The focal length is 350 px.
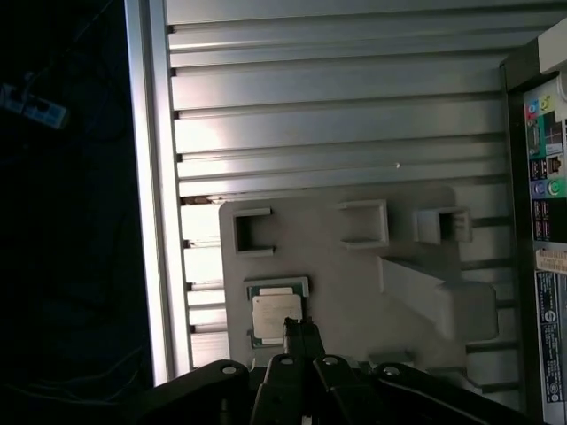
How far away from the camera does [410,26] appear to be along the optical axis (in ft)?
1.062

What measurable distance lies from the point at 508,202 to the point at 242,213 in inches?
9.82

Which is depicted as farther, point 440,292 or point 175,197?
point 175,197

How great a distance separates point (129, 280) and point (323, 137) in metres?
1.028

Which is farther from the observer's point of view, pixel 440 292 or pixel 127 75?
pixel 127 75

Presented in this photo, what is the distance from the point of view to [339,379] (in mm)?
102

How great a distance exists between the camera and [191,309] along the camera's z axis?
32.7 centimetres

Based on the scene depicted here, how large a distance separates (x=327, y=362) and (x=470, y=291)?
0.108 meters

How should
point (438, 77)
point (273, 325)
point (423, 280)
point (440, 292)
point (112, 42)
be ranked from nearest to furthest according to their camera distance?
point (440, 292)
point (423, 280)
point (273, 325)
point (438, 77)
point (112, 42)

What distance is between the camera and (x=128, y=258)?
1153mm

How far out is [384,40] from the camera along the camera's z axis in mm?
324

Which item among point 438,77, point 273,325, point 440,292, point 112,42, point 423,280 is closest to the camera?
point 440,292

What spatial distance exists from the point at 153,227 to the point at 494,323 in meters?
0.273

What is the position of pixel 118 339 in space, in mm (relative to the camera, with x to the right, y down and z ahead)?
(-544, 401, 1159)

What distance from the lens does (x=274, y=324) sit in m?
0.305

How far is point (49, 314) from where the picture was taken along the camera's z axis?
1.156 metres

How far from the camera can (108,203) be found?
115.0 cm

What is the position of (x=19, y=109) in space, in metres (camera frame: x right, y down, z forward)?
(-0.861, -0.360, 1.138)

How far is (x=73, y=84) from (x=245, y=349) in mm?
1198

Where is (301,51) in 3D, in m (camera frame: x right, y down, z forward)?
(0.019, -0.155, 0.324)

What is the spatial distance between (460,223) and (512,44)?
0.183 metres

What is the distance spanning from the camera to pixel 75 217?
1.149m

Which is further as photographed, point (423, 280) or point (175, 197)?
point (175, 197)
